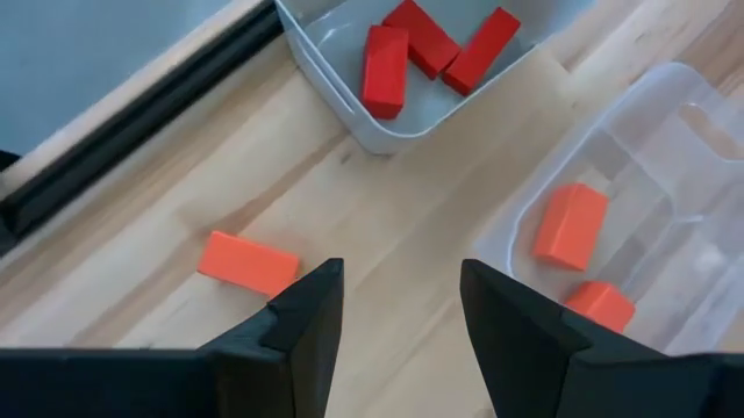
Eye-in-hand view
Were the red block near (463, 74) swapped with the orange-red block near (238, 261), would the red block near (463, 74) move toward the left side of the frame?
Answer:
Yes.
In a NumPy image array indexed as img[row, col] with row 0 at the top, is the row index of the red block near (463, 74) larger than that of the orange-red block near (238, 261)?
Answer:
No.
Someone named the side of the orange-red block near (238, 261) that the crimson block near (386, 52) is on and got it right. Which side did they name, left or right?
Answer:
Right.
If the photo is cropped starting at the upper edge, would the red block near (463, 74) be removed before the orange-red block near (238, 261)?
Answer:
Yes.
